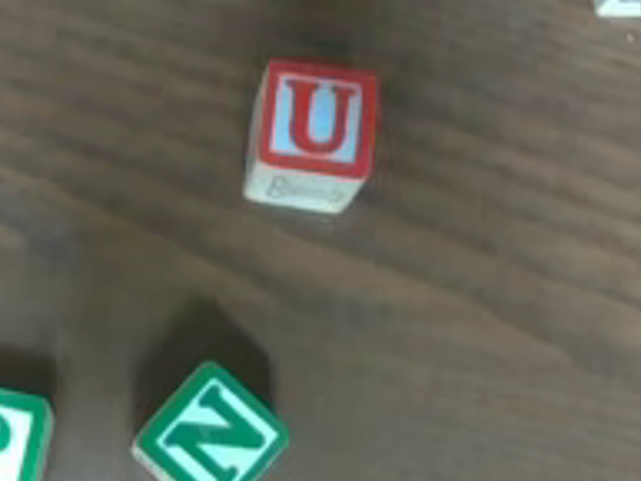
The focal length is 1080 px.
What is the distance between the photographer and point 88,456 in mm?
288

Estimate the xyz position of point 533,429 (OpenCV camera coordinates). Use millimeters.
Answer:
(59, 54, 314)

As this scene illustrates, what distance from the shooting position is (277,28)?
1.089ft

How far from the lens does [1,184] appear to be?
30.3 centimetres

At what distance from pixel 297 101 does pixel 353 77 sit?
17 millimetres

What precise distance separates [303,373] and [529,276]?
0.07m

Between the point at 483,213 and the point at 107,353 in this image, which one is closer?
the point at 107,353

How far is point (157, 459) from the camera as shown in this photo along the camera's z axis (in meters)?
0.26

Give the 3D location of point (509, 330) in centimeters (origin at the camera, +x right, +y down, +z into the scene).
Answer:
(5.3, 2.6, 32.0)

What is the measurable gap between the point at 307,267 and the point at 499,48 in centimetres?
9.1

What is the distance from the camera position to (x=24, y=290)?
297 millimetres

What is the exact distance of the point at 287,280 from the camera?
0.31 m

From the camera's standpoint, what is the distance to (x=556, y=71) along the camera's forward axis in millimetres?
345

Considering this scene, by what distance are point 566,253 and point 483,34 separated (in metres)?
0.07

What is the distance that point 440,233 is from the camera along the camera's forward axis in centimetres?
32.4

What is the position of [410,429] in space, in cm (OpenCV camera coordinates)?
(2.4, 5.4, 30.7)

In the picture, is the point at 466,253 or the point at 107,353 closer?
the point at 107,353

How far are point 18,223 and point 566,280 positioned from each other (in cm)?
15.9

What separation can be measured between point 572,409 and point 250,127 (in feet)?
0.40

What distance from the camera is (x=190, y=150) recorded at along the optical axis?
0.32 metres
